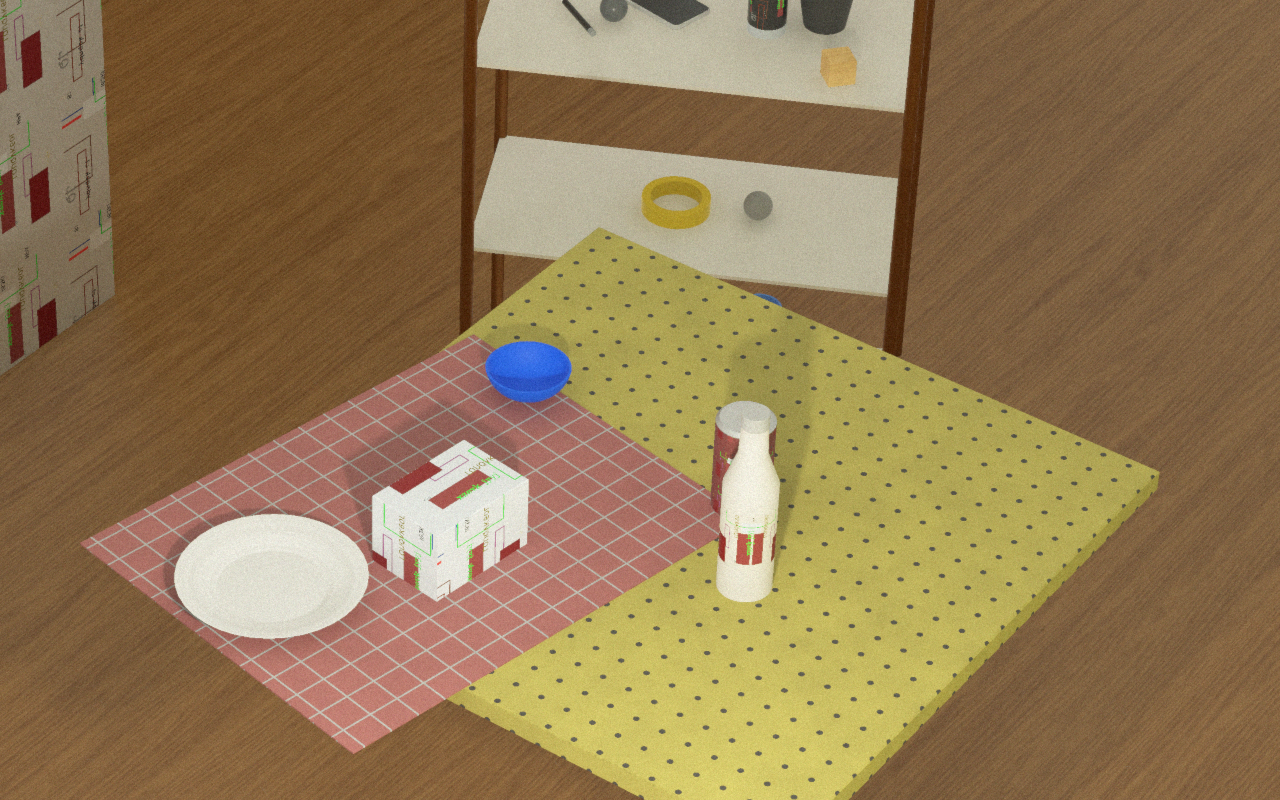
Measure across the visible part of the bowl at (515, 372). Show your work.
Actual span ~ 9.4 cm
Endpoints: (486, 372), (570, 372)
Apparent span = 570 - 486 = 84 px
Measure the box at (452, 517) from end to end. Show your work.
Actual span ~ 17.5 cm
Endpoints: (380, 564), (519, 474)
Apparent span = sqrt((519 - 380)**2 + (564 - 474)**2) = 166 px
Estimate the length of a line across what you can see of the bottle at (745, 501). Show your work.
Actual span ~ 5.9 cm
Endpoints: (721, 500), (778, 504)
Apparent span = sqrt((778 - 721)**2 + (504 - 500)**2) = 57 px
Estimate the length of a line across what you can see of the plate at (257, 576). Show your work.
Actual span ~ 20.1 cm
Endpoints: (175, 581), (367, 570)
Apparent span = sqrt((367 - 175)**2 + (581 - 570)**2) = 192 px
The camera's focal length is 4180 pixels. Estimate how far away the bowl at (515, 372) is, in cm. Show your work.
Distance from the camera = focal length * actual span / apparent span = 4180 * 9.4 / 84 = 467.8 cm
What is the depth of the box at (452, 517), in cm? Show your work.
Distance from the camera = focal length * actual span / apparent span = 4180 * 17.5 / 166 = 440.7 cm
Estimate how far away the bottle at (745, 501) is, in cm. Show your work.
Distance from the camera = focal length * actual span / apparent span = 4180 * 5.9 / 57 = 432.7 cm
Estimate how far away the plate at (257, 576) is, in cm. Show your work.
Distance from the camera = focal length * actual span / apparent span = 4180 * 20.1 / 192 = 437.6 cm
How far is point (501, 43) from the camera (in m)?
5.82
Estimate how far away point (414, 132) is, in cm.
676.4
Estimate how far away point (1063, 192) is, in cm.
669.9
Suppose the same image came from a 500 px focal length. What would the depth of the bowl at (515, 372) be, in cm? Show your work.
Distance from the camera = focal length * actual span / apparent span = 500 * 9.4 / 84 = 56.0 cm
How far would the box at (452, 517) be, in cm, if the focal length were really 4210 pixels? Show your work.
Distance from the camera = focal length * actual span / apparent span = 4210 * 17.5 / 166 = 443.8 cm
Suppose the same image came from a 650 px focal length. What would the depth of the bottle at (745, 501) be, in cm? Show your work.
Distance from the camera = focal length * actual span / apparent span = 650 * 5.9 / 57 = 67.3 cm
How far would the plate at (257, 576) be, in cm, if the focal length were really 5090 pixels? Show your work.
Distance from the camera = focal length * actual span / apparent span = 5090 * 20.1 / 192 = 532.9 cm
